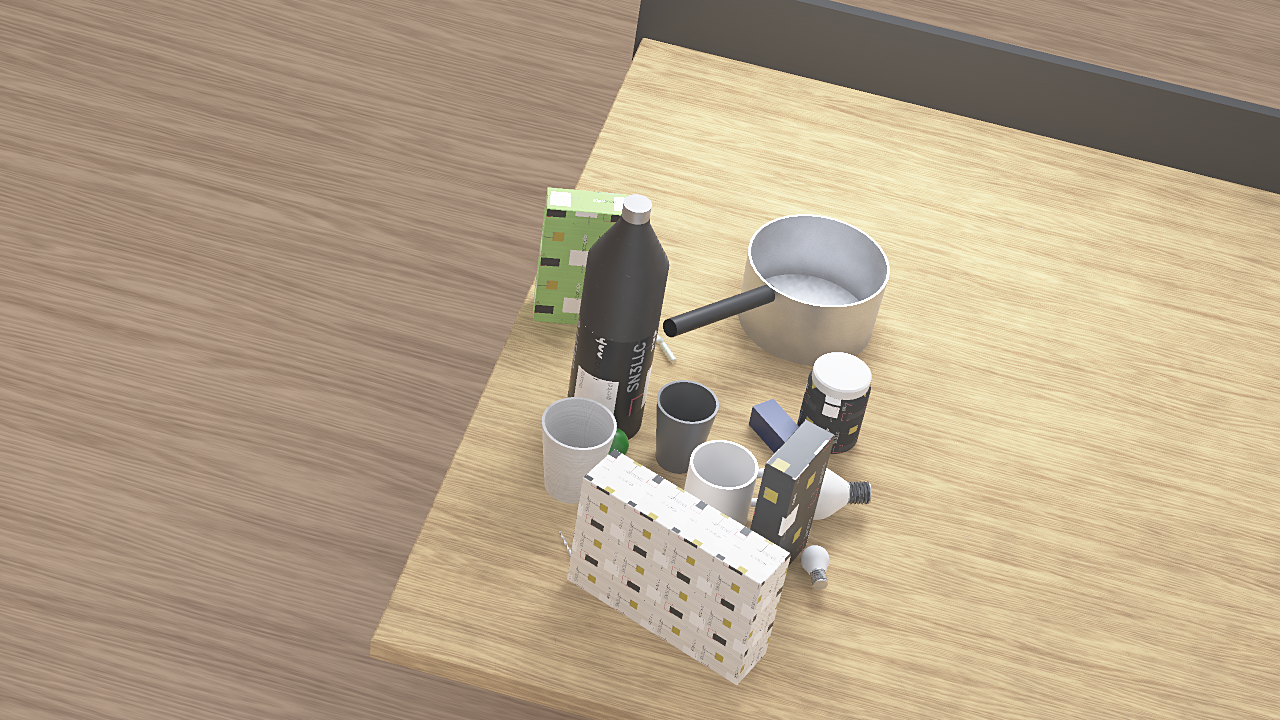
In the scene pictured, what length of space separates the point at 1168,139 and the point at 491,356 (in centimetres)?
134.1

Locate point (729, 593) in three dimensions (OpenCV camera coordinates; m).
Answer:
(0.088, 0.229, 2.126)

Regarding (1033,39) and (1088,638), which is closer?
(1088,638)

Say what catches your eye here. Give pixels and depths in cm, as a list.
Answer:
- bottle (620,316): 229.8 cm
- jar (837,398): 239.9 cm

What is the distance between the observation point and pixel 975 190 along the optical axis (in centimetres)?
286.6

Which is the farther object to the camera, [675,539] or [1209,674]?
[1209,674]

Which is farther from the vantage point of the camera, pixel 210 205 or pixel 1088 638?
pixel 210 205

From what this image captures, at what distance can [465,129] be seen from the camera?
14.042ft

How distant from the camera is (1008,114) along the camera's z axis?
2.970 metres

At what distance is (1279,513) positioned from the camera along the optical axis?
248.3 centimetres

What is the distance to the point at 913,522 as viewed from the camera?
7.867 feet

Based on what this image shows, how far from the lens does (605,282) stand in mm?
2275

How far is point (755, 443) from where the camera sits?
8.067ft

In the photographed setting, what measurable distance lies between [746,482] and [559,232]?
14.46 inches

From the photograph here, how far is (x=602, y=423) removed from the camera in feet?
7.680

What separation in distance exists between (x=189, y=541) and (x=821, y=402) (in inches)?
53.87

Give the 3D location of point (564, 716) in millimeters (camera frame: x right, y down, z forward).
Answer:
(-113, 534, 3242)

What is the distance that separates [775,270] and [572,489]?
0.483 m
